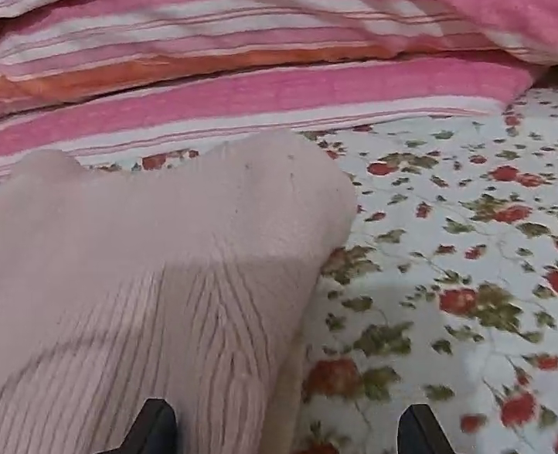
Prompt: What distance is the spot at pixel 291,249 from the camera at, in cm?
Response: The spot at pixel 291,249 has a depth from the camera of 16.8 cm.

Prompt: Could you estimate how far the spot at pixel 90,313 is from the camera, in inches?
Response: Along the camera's viewing axis, the spot at pixel 90,313 is 6.1 in out.

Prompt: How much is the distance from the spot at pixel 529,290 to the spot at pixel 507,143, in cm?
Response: As the crow flies, the spot at pixel 529,290 to the spot at pixel 507,143 is 15.2 cm.

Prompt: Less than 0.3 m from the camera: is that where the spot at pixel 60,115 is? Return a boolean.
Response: False

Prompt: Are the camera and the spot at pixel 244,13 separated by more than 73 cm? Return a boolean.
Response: False

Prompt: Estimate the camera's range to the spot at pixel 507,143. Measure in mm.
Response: The spot at pixel 507,143 is at a depth of 295 mm.

